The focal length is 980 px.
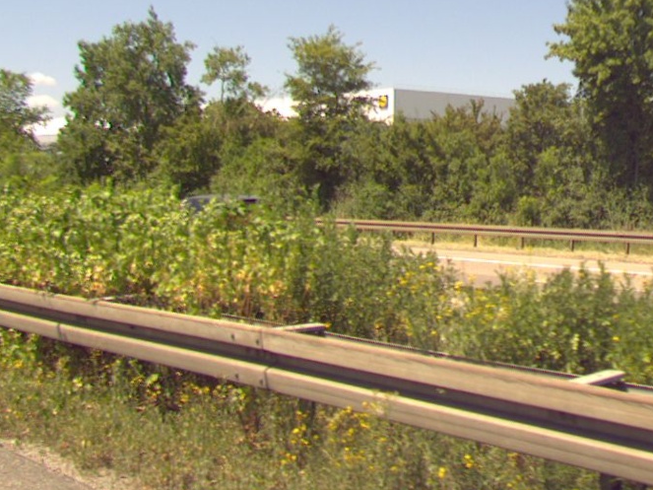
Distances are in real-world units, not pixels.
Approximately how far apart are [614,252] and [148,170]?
3260 centimetres

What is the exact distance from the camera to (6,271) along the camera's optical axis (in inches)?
321

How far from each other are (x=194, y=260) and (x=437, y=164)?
29976 millimetres

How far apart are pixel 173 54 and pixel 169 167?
857 cm

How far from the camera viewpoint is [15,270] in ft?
25.3

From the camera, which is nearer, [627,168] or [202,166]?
[627,168]

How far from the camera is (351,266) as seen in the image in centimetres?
632

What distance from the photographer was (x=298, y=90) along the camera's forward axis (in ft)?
139

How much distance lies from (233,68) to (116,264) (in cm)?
4484

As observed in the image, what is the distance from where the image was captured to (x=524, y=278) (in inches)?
246

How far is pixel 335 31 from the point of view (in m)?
42.9

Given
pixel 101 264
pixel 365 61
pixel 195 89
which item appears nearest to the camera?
pixel 101 264

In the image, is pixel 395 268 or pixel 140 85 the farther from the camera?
pixel 140 85

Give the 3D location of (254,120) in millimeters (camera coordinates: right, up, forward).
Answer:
(-3581, 6320, 52933)

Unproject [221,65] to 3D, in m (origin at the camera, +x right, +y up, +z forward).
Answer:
(-5.10, 8.74, 50.68)

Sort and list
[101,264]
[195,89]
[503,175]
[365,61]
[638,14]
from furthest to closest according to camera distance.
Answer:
1. [195,89]
2. [365,61]
3. [503,175]
4. [638,14]
5. [101,264]

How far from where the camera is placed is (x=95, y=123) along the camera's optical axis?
202 ft

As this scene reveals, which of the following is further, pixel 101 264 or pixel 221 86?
pixel 221 86

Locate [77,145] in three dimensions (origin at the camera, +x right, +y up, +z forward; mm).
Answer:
(-14270, 5821, 61900)

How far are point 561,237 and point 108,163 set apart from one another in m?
40.2

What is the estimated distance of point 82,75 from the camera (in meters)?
63.2

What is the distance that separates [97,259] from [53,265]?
0.60 m

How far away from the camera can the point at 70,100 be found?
64.1 m
